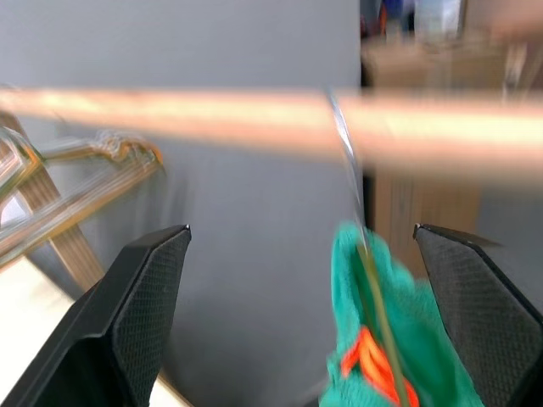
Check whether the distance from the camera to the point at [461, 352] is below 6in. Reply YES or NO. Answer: YES
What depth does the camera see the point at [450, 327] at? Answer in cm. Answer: It's roughly 8.6cm from the lens.
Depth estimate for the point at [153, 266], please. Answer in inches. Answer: The point at [153, 266] sits about 3.0in away.
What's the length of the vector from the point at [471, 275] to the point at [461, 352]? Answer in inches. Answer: It comes to 0.8in.
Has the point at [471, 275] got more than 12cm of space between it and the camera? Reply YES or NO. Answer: NO
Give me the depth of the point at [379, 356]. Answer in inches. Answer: Depth: 5.2in.
